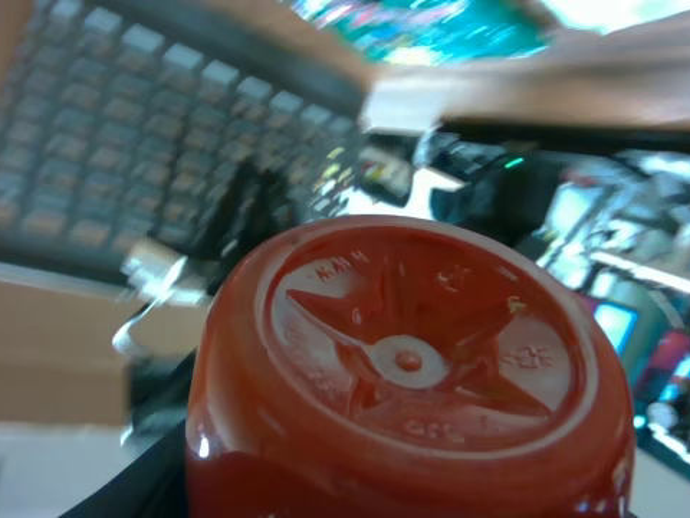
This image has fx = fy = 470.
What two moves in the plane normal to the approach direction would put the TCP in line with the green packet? right 2.7cm, then up 7.9cm
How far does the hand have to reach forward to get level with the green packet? about 23.2cm
